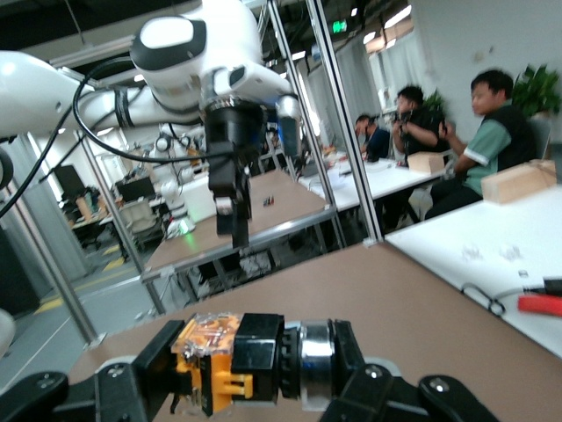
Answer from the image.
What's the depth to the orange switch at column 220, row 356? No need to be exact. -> 0.13 m
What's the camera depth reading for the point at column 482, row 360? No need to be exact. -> 0.67 m
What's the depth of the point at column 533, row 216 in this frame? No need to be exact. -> 1.15 m
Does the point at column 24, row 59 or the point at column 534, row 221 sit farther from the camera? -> the point at column 534, row 221
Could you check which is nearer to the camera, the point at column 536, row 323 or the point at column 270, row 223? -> the point at column 536, row 323
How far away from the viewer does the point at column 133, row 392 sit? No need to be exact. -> 0.10 m
